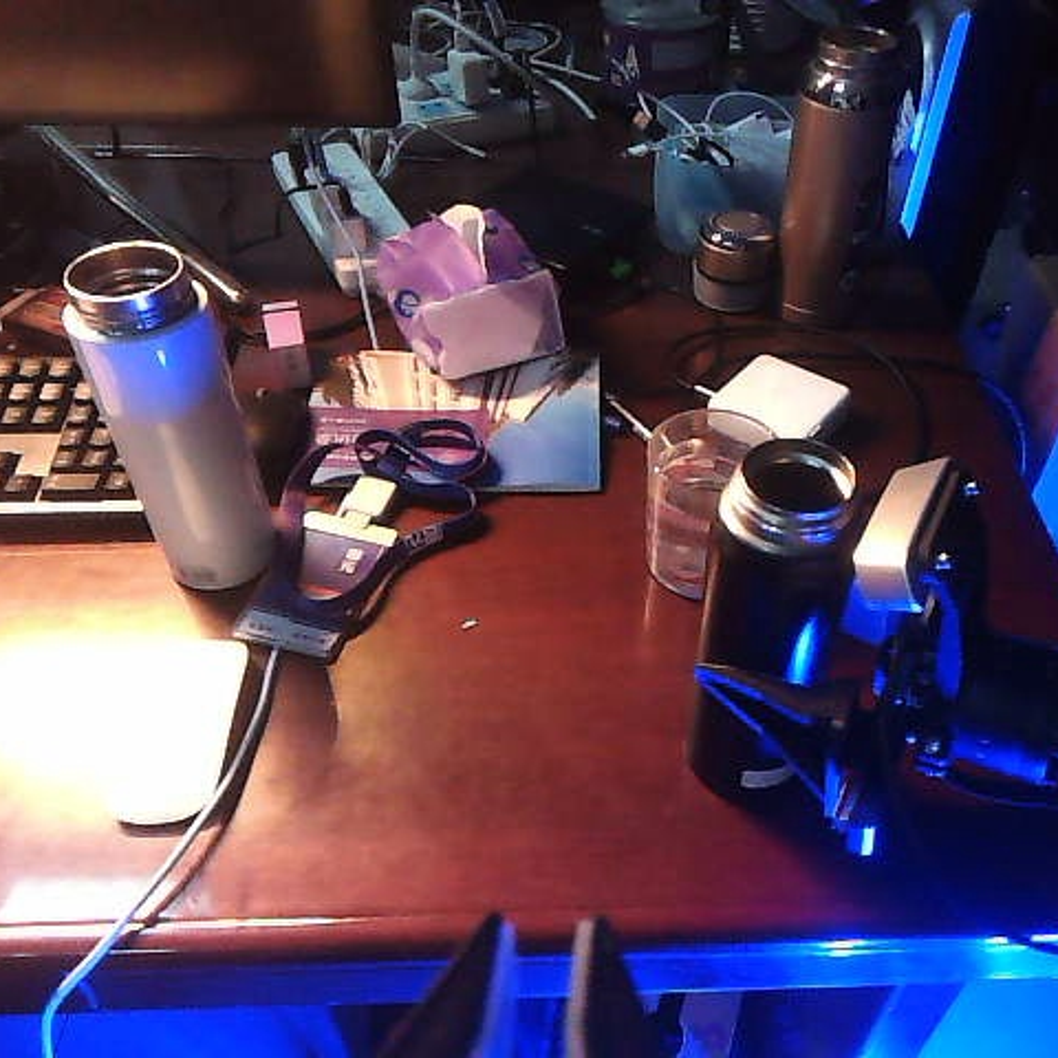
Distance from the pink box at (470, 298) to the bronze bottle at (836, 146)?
0.292 m.
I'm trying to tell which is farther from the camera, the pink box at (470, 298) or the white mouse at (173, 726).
The pink box.
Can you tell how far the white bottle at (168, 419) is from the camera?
0.518 m.
